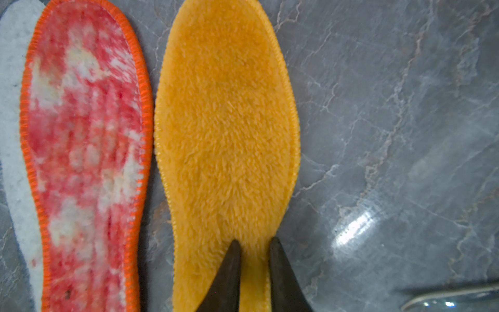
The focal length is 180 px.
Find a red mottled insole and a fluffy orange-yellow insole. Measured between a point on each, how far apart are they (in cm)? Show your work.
Red mottled insole: pixel (85, 135), depth ≈ 11.0 cm
Fluffy orange-yellow insole: pixel (227, 128), depth ≈ 9.3 cm
Difference in the image plane ≈ 9.2 cm
Depth difference = 11.0 - 9.3 = 1.7 cm
Distance = sqrt(difference in the image plane^2 + depth difference^2) = sqrt(9.2^2 + 1.7^2) = 9.4 cm
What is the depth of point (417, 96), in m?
0.082
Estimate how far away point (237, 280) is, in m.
0.076
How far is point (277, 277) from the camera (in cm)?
7.3
